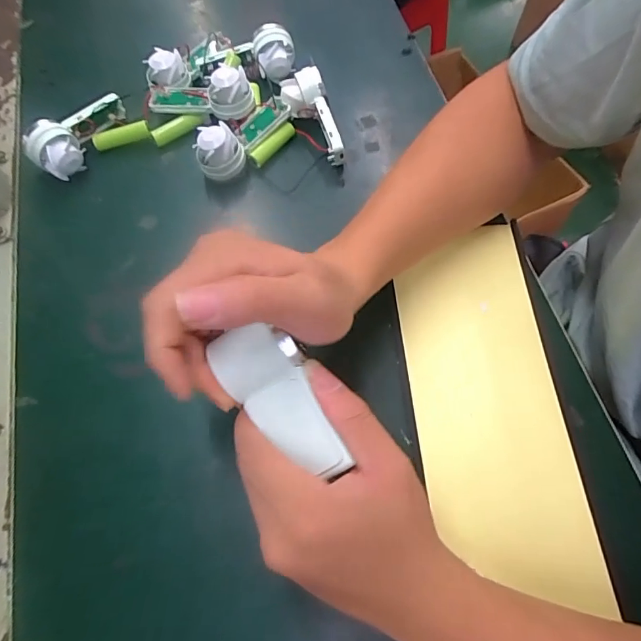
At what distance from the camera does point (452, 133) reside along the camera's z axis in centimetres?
31.4

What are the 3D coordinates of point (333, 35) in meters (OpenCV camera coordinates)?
(0.014, -0.303, 0.479)

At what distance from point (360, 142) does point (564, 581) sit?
362 millimetres

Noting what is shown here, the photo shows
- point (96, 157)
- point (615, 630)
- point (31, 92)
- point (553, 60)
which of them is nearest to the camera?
point (615, 630)

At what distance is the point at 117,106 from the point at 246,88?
123 mm

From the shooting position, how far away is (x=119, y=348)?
0.34 m

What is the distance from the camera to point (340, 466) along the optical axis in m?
0.23

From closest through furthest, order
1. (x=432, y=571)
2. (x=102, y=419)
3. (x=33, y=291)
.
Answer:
(x=432, y=571), (x=102, y=419), (x=33, y=291)

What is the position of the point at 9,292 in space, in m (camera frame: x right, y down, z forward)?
(-0.249, -0.022, 0.360)

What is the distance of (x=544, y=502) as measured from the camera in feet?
0.94

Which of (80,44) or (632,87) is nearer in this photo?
(632,87)

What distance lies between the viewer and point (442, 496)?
297 mm

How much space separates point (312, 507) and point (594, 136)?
278 mm

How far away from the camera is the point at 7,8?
49.2cm

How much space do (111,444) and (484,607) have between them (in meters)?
0.24

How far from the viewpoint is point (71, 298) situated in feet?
1.17

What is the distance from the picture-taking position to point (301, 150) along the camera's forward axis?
0.41 meters

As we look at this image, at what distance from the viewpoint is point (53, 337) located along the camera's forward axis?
339 mm

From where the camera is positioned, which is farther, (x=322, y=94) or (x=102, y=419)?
(x=322, y=94)

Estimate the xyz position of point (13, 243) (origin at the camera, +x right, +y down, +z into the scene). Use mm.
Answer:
(-257, -64, 377)

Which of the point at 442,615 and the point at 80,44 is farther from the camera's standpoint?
the point at 80,44

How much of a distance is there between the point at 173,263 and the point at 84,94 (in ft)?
0.79

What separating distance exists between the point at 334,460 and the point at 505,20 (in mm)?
1752
